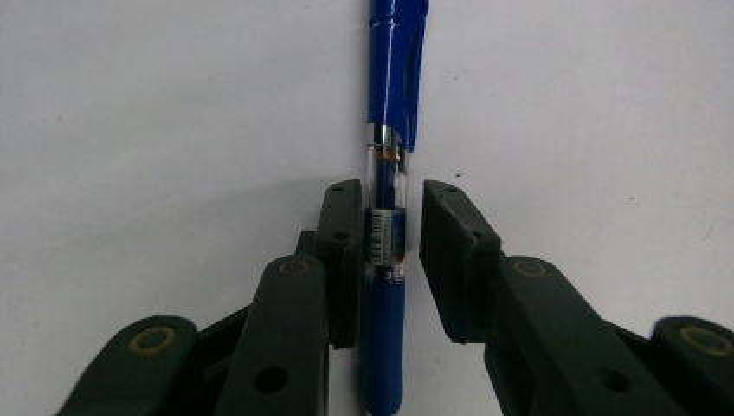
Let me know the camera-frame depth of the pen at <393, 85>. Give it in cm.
10.0 cm.
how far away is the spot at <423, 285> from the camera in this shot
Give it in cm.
11.7 cm.
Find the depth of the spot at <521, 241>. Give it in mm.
124 mm.
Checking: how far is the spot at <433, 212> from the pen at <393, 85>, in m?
0.036 m.
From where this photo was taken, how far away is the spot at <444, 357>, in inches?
4.8 in.
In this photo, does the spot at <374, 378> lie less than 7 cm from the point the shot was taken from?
No.
